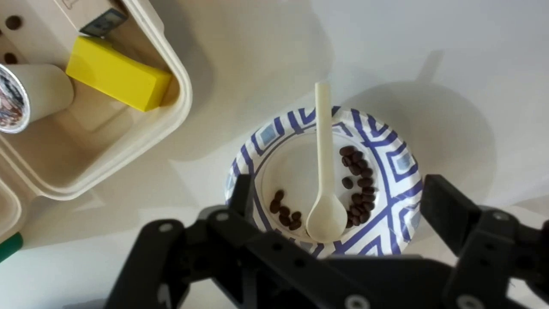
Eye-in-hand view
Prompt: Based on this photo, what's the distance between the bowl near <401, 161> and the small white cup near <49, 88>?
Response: Approx. 26 centimeters.

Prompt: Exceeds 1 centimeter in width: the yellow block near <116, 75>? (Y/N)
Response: Y.

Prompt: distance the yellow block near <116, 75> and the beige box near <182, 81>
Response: Approx. 5 centimeters.

